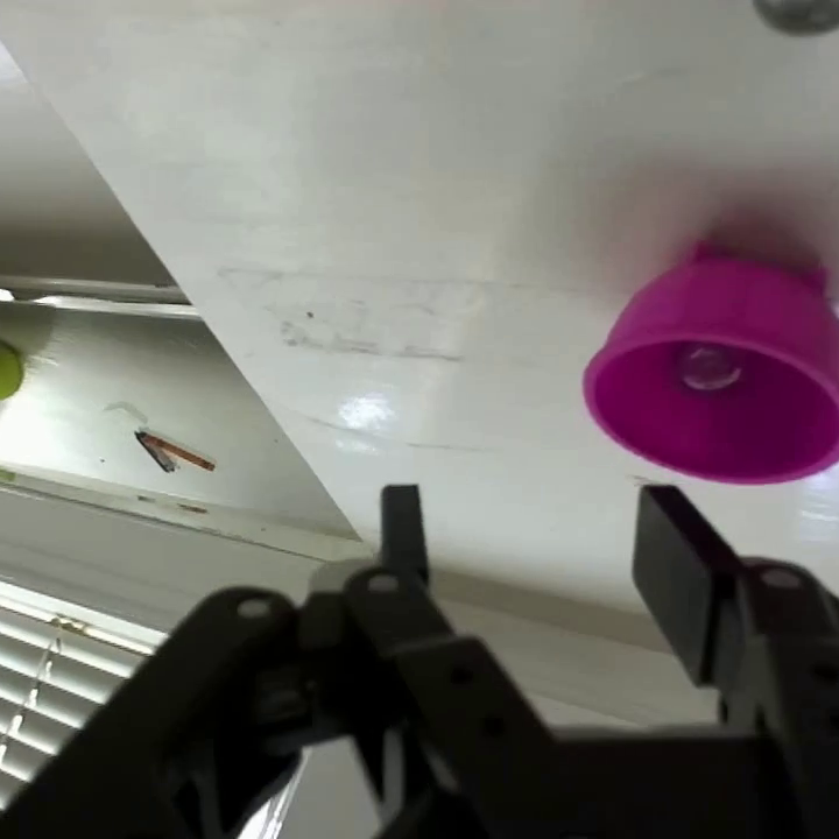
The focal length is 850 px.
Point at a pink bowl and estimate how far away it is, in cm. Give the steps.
Pixel: (728, 403)
Endpoints: (703, 478), (755, 252)
Size in the image = √((755 - 703)² + (478 - 252)²) = 232 px
Real size ≈ 5.8 cm
Depth = focal length · real size / size in the image = 850 · 5.8 / 232 = 21.2 cm
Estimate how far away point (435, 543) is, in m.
0.413
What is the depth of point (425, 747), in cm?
9.0
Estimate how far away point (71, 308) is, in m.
0.779
